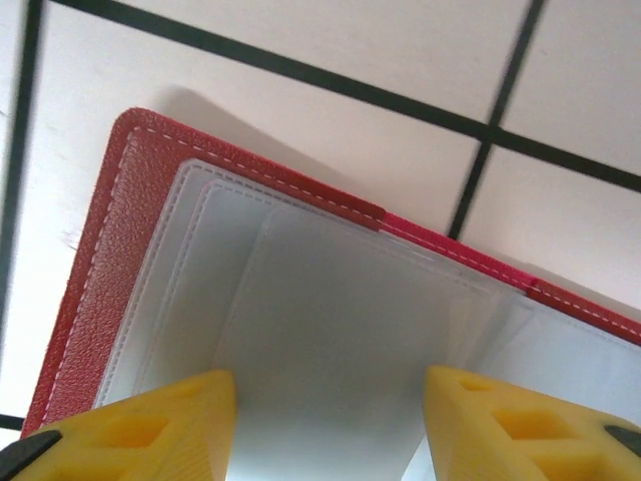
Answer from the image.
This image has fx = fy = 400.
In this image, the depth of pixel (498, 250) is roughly 4 in.
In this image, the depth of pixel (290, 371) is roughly 4 in.
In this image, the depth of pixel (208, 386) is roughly 3 in.
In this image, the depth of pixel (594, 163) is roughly 4 in.
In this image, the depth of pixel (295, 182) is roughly 3 in.
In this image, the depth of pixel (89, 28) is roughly 3 in.
